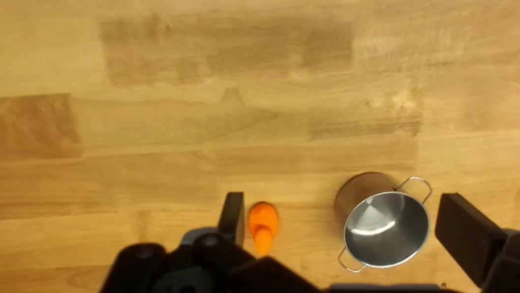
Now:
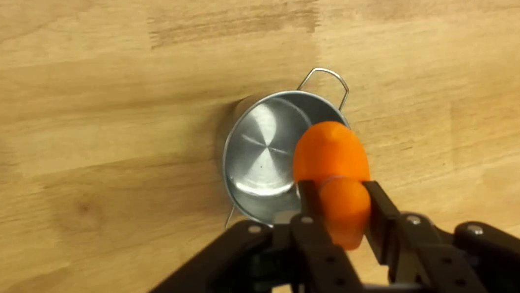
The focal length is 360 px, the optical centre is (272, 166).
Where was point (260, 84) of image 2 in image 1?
[371, 166]
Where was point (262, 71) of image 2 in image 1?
[375, 158]
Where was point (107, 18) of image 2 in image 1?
[284, 123]
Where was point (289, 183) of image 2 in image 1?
[380, 230]
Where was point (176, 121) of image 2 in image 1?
[314, 183]
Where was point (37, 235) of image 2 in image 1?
hidden
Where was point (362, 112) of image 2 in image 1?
[442, 189]
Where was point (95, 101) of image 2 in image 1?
[269, 168]
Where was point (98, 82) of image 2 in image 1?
[273, 158]
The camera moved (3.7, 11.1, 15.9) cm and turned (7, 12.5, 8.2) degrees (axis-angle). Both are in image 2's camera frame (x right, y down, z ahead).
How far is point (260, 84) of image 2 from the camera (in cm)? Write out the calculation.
In image 1: (371, 166)
Lens distortion: small
Corrected for the turn = (371, 166) rotated by (-7, -12.5, -8.2) degrees = (293, 201)
Shift in y = 201 − 84 = 117 px
Pixels from centre = 201 − 166 = 35 px
Depth = (focal length × move down − pixels from centre × move ahead) ÷ shift = (360 × 11.1 − 35 × 15.9) ÷ 117 = (3996 − 556.5) ÷ 117 = 3439.5 ÷ 117 = 29.4 cm
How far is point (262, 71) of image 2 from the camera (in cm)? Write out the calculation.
In image 1: (375, 158)
Lens distortion: small
Corrected for the turn = (375, 158) rotated by (-7, -12.5, -8.2) degrees = (295, 193)
Shift in y = 193 − 71 = 122 px
Pixels from centre = 193 − 166 = 27 px
Depth = (focal length × move down − pixels from centre × move ahead) ÷ shift = (360 × 11.1 − 27 × 15.9) ÷ 122 = (3996 − 429.3) ÷ 122 = 3566.7 ÷ 122 = 29.2 cm
